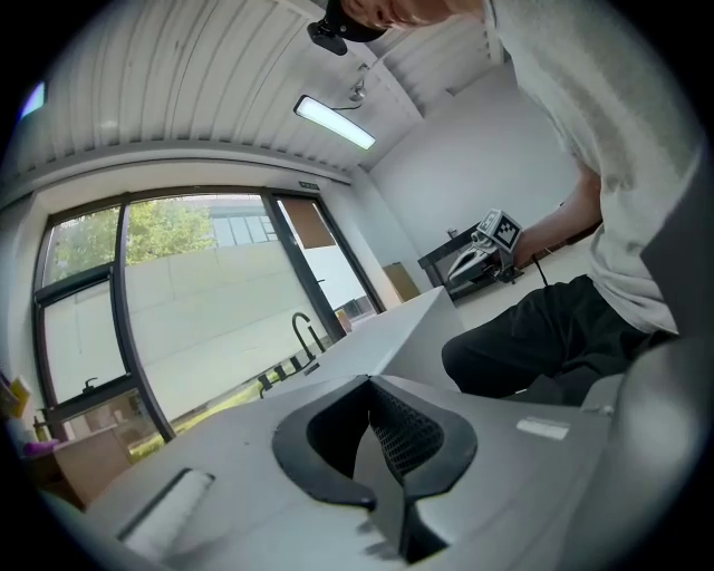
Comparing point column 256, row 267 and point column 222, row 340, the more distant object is point column 256, row 267.
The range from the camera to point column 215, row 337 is one hundred one centimetres.
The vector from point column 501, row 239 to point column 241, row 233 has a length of one hundred ninety-eight centimetres.
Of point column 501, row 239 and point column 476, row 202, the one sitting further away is point column 476, row 202.
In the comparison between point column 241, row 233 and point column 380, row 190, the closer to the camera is point column 241, row 233.
